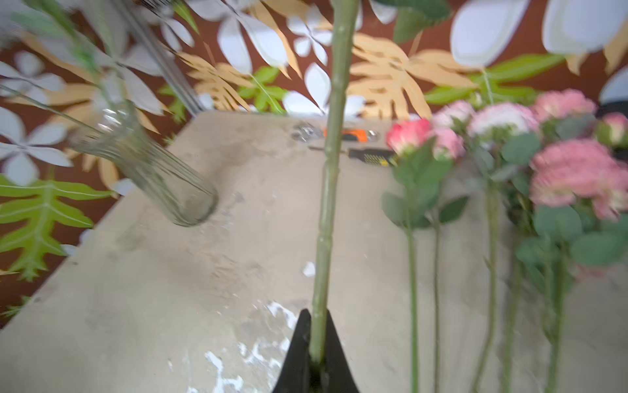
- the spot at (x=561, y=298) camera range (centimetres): 22.5
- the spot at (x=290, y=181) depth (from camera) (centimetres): 45.4
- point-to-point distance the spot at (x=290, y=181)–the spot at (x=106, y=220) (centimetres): 48.2
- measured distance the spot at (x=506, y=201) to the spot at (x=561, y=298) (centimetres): 13.6
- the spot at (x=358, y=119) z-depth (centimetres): 51.8
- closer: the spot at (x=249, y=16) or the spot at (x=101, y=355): spot at (x=101, y=355)
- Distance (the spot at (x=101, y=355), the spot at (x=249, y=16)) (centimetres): 63.5
